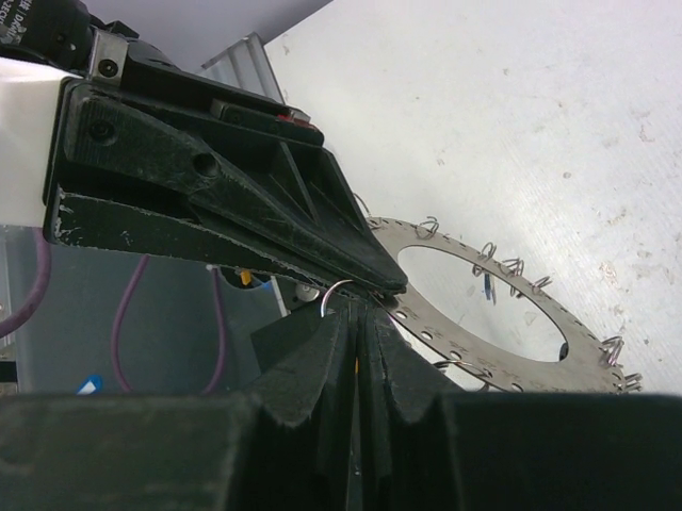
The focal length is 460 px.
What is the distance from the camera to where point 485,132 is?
1.571ft

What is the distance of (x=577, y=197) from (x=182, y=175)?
0.387 m

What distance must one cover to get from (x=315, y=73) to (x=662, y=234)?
429 mm

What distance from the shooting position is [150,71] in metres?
0.169

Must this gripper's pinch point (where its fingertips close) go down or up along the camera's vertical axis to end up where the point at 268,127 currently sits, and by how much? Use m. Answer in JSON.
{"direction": "up", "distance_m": 0.071}

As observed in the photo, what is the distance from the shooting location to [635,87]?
428mm

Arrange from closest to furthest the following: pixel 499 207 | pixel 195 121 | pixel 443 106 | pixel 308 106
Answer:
pixel 195 121 < pixel 499 207 < pixel 443 106 < pixel 308 106

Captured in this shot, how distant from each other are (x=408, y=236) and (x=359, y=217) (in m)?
0.068

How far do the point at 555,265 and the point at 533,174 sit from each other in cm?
9.5

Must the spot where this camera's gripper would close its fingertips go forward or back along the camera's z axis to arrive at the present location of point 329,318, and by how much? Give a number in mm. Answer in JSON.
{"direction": "back", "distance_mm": 21}

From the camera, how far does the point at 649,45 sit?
43.2cm

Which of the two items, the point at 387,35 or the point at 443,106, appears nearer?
the point at 443,106

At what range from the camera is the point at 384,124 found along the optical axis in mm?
531

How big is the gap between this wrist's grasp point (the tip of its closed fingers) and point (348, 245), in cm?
2.9

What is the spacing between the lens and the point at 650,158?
1.340 ft

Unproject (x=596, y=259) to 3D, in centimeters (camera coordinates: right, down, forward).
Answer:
(23.3, 0.3, 40.8)

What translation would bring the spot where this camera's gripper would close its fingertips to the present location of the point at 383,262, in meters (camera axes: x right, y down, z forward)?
(0.011, -0.015, 0.020)

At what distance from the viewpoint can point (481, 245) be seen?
1.489 feet

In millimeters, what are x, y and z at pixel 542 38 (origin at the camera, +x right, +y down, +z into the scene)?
(215, -231, 478)

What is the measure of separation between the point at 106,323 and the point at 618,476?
685 millimetres

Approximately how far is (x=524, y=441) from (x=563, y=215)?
1.469 ft

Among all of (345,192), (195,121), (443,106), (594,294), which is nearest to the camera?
(195,121)

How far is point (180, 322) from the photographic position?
0.575 metres

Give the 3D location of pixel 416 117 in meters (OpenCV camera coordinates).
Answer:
(0.085, -0.155, 0.516)

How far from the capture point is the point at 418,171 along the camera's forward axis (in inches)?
19.65

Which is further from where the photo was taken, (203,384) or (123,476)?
(203,384)
